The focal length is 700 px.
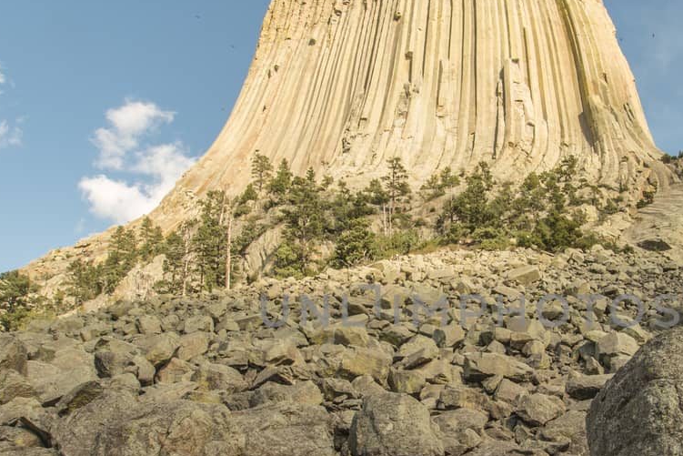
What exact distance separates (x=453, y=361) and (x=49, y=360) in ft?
28.8

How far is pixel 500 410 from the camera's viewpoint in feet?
39.4

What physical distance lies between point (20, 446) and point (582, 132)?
63.3m

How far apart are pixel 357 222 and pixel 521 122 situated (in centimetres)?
2431

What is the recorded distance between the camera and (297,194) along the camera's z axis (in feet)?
185

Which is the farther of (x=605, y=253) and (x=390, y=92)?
(x=390, y=92)

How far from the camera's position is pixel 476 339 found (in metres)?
17.5

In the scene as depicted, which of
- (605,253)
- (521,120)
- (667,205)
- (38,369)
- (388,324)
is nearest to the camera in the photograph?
(38,369)

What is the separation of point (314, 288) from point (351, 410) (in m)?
16.2

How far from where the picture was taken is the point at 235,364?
1492cm

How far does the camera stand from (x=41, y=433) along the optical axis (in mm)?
11279

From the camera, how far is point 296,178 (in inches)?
2513

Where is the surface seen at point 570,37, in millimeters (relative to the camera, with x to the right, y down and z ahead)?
(23956, -19719, 72646)

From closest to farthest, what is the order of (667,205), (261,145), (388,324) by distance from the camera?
(388,324) < (667,205) < (261,145)

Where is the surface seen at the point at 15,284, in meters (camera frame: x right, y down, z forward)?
(-15.68, 2.99, 38.10)

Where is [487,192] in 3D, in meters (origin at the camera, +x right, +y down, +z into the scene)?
(11.96, -2.87, 56.44)

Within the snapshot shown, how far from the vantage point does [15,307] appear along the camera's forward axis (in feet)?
127

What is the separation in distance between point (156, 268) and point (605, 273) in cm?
4344

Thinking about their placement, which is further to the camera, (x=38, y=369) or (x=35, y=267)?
(x=35, y=267)

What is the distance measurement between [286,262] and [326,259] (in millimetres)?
2890

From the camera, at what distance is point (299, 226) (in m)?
53.1

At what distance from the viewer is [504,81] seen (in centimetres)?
6861
